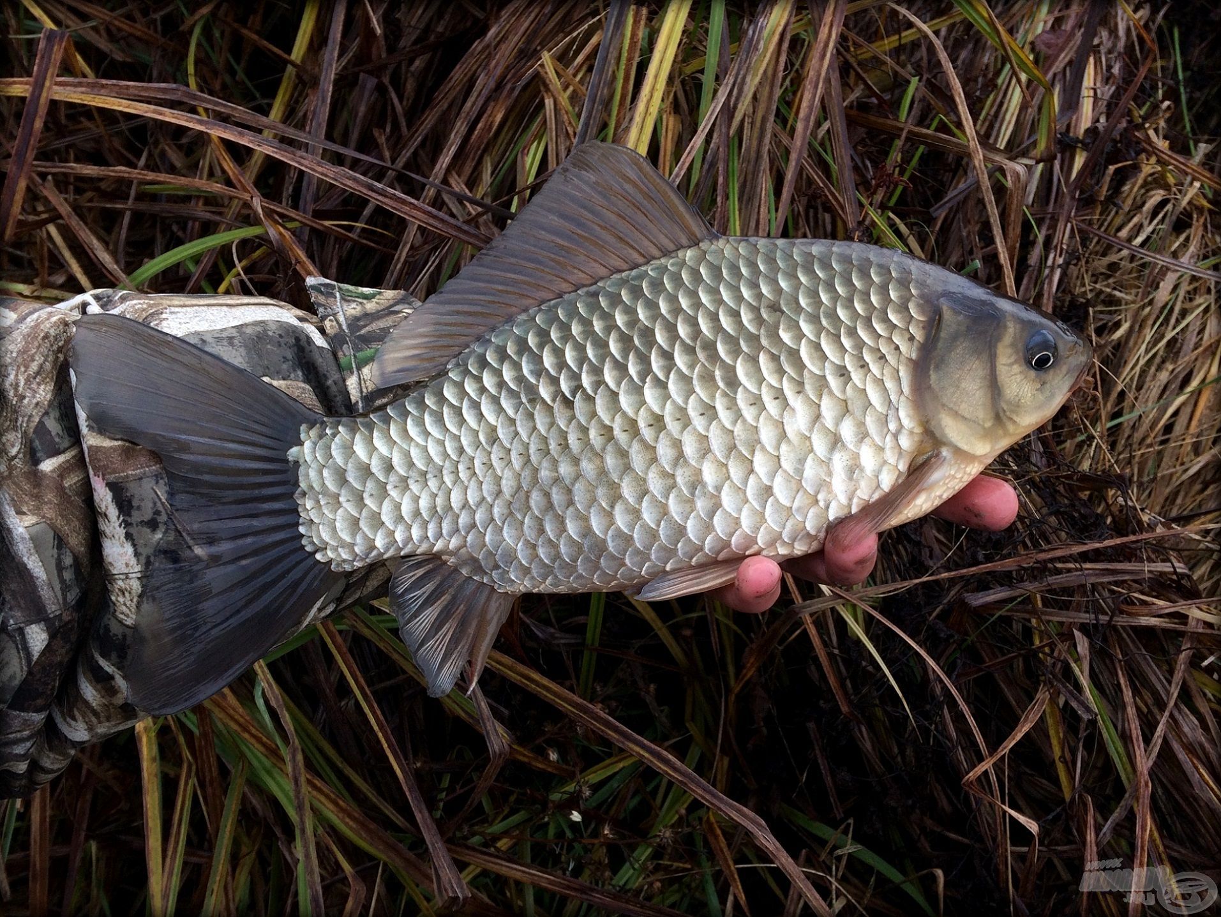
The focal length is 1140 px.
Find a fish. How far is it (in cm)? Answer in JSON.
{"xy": [569, 429], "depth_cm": 31.3}
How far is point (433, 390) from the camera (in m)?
0.319
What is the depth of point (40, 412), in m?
0.314
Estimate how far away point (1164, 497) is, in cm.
46.4
